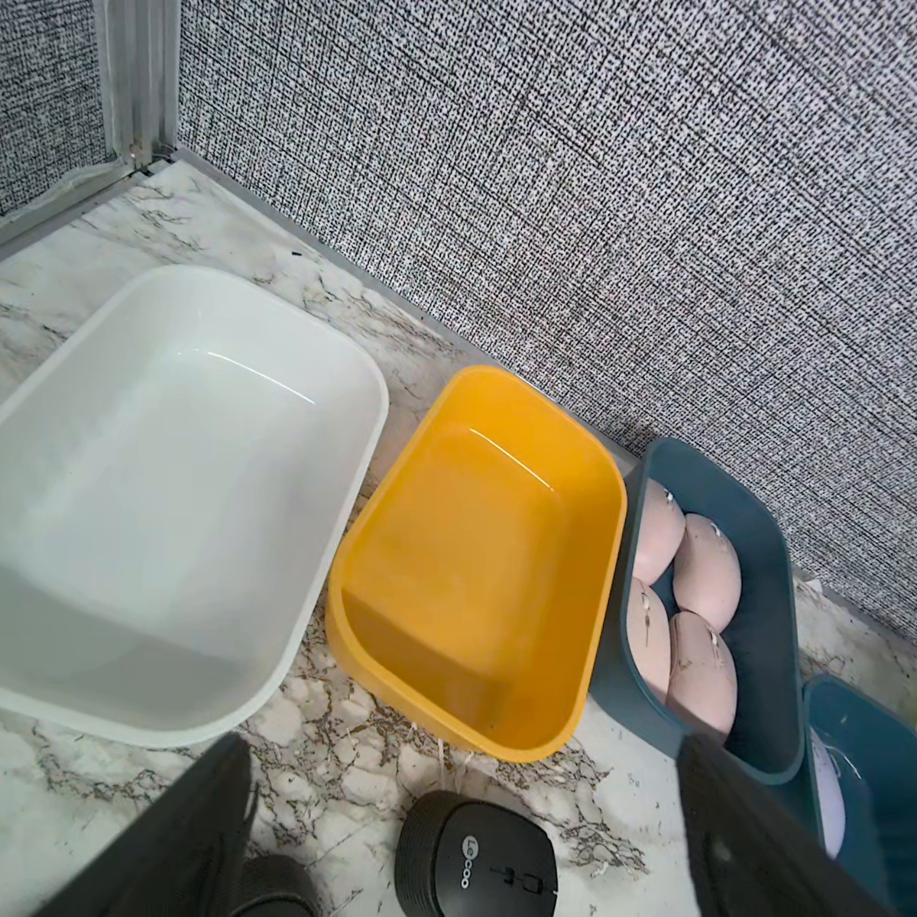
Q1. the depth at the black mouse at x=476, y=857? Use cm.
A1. About 25.8 centimetres.

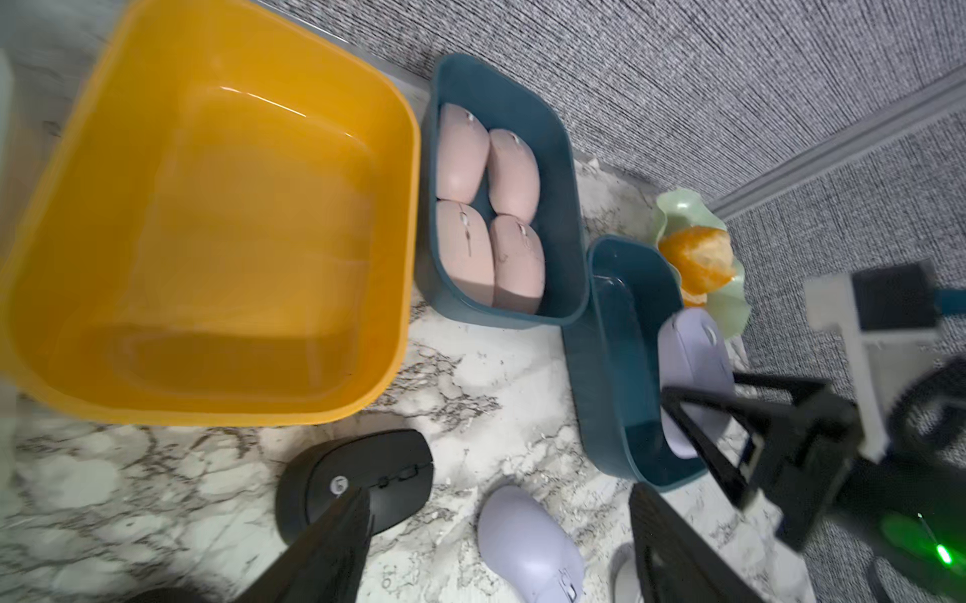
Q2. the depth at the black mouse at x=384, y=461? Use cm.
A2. About 21.7 centimetres.

